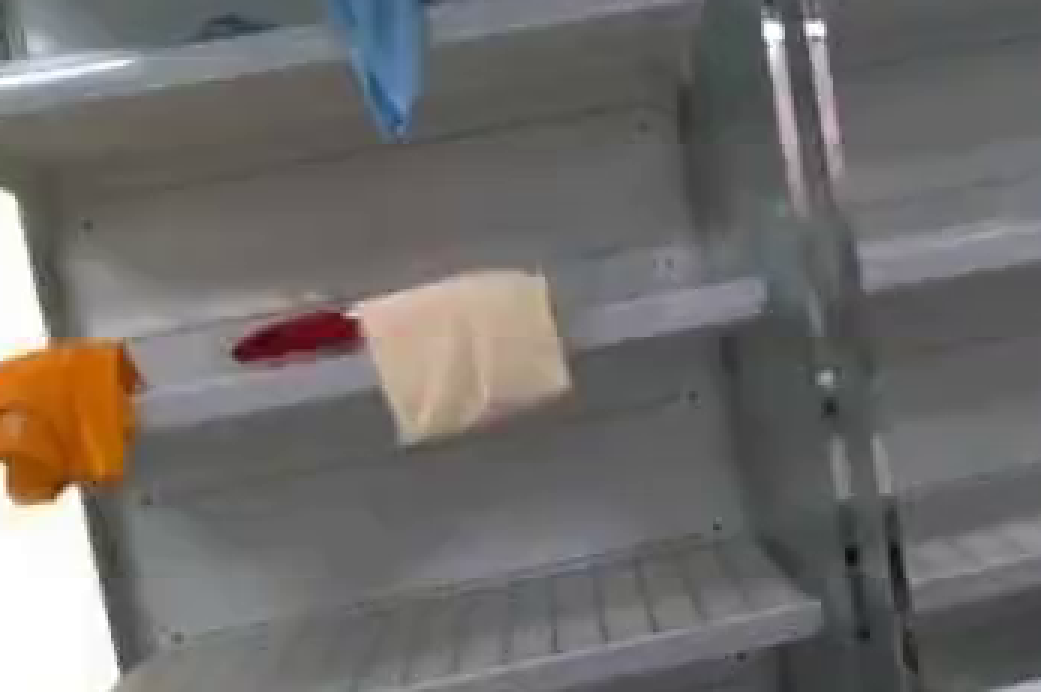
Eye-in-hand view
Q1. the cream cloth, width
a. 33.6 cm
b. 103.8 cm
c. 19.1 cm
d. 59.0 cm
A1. c. 19.1 cm

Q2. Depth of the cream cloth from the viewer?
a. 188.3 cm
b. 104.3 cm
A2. b. 104.3 cm

